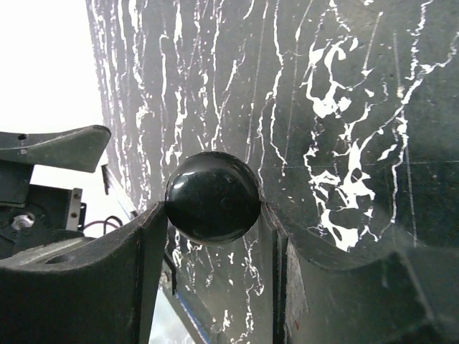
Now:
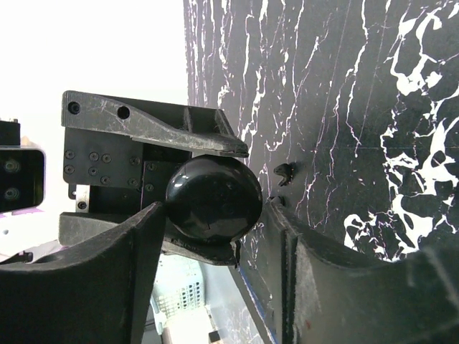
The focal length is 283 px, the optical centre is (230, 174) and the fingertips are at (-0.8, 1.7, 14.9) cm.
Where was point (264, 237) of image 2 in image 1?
[200, 260]
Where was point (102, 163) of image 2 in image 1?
out of view
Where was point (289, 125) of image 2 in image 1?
[215, 146]
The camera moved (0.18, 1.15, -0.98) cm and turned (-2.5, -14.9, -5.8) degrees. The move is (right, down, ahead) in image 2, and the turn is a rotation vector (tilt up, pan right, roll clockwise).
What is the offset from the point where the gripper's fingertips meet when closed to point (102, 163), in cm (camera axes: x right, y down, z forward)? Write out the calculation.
Match in image 1: out of view, so can't triangulate
Depth ≈ 19.1 cm
Right of the camera = (x − centre x) × depth ÷ focal length = (102 − 230) × 19.1 ÷ 283 = -8.6 cm
Down from the camera = (y − centre y) × depth ÷ focal length = (163 − 174) × 19.1 ÷ 283 = -0.7 cm
From the fingertips = (right, down, depth) − fingertips = (-8.6, -0.7, 19.1) − (-0.8, 1.7, 14.9) = (-7.8, -2.4, 4.2) cm
Would closing now pinch that exact spot? no
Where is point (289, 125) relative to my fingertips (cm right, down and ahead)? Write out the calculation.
Match in image 1: (215, 146)
Lens distortion: small
With the camera's turn undone = (215, 146) rotated by (2.5, 14.9, 5.8) degrees = (293, 135)
Disparity in y = 135 − 125 = 10 px
Pixels from centre = 135 − 174 = -39 px
Depth = (focal length × move down − pixels from centre × move ahead) ÷ disparity = (283 × 1.15 − (-39) × (-0.98)) ÷ 10 = (325.45 − 38.22) ÷ 10 = 287.23 ÷ 10 = 28.7 cm
Right of the camera = (x − centre x) × depth ÷ focal length = (289 − 230) × 28.7 ÷ 283 = 6.0 cm
Down from the camera = (y − centre y) × depth ÷ focal length = (125 − 174) × 28.7 ÷ 283 = -5.0 cm
From the fingertips = (right, down, depth) − fingertips = (6.0, -5.0, 28.7) − (-0.8, 1.7, 14.9) = (6.8, -6.7, 13.8) cm
Would closing now pinch that exact spot? no
